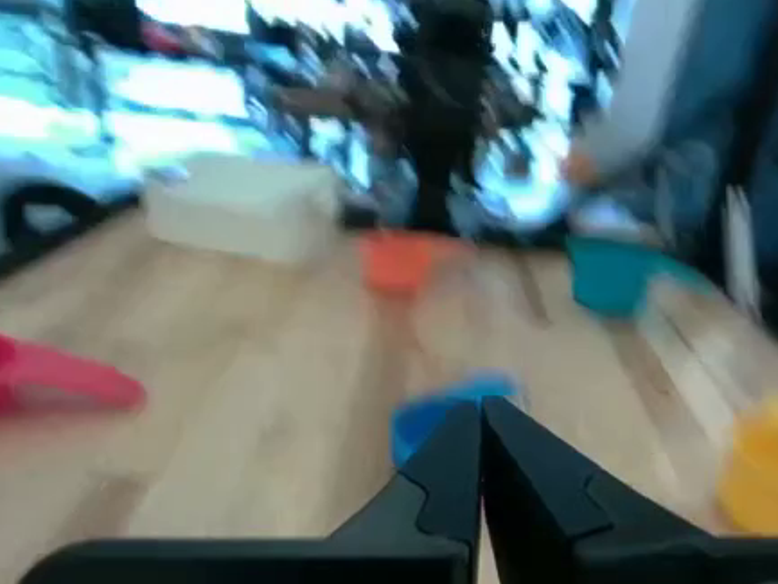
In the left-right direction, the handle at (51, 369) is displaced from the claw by 24.2cm to the left.
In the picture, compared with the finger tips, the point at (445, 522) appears lower.
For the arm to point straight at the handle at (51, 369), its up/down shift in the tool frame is 9.5cm down.
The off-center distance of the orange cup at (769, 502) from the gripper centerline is 17.9cm to the right.
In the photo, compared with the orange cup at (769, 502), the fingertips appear higher.
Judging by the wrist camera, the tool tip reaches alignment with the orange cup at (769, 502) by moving down.
